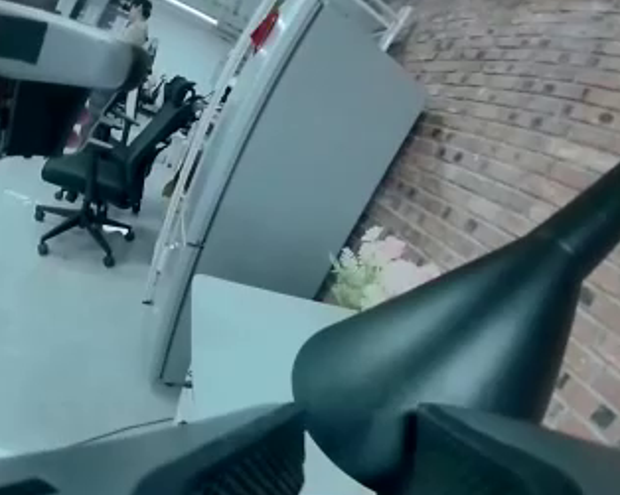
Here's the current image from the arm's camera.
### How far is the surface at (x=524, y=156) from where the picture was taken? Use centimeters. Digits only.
64.3

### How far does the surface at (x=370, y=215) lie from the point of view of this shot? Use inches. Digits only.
44.6

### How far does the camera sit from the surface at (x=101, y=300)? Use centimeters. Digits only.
135.4

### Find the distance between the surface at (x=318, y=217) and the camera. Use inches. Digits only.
40.6

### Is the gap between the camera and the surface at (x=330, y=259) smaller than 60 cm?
Nope.

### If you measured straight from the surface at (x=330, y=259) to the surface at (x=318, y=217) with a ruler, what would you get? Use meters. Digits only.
0.195

